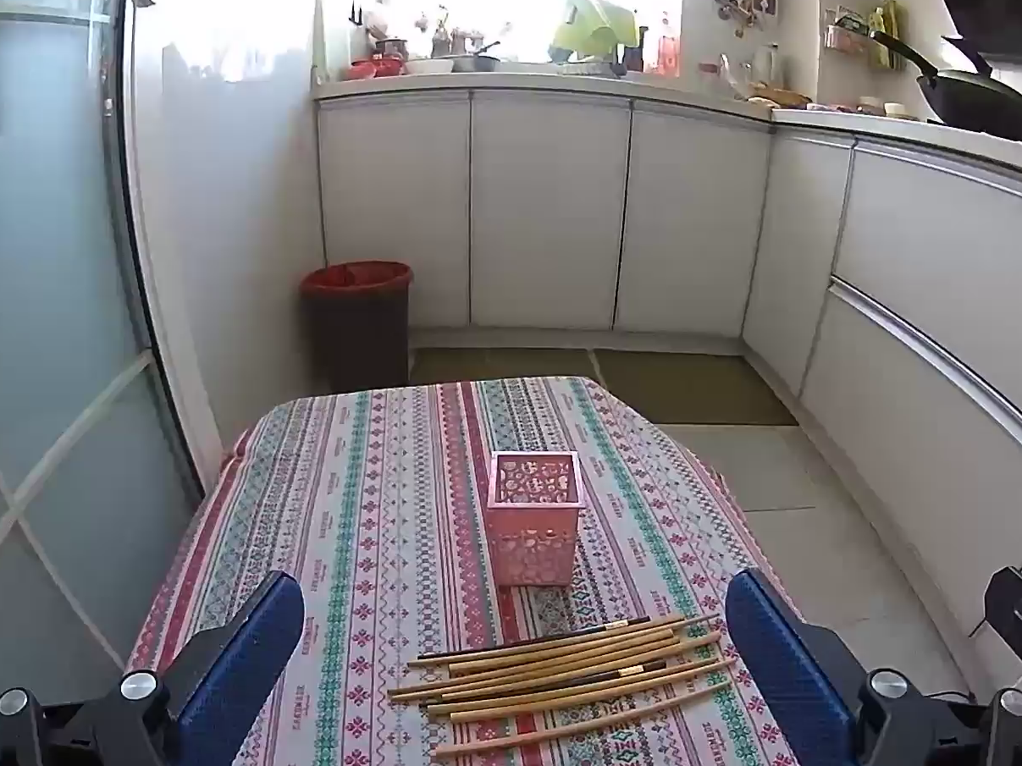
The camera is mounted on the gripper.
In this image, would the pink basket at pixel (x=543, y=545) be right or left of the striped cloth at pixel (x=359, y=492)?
right
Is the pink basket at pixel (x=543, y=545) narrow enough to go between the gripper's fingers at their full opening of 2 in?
nope
